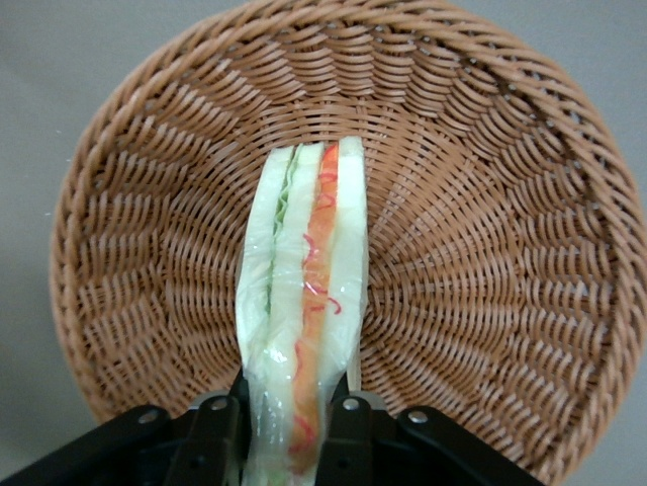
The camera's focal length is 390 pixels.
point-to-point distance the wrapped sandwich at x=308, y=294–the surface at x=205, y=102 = 4.6 inches.
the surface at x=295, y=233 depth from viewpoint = 6.3 inches.
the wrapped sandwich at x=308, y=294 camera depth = 5.8 inches.
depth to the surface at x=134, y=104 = 7.0 inches.
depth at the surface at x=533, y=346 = 8.6 inches.
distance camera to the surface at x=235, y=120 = 8.4 inches.
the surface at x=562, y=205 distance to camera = 7.4 inches.
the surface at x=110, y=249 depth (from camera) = 8.4 inches.
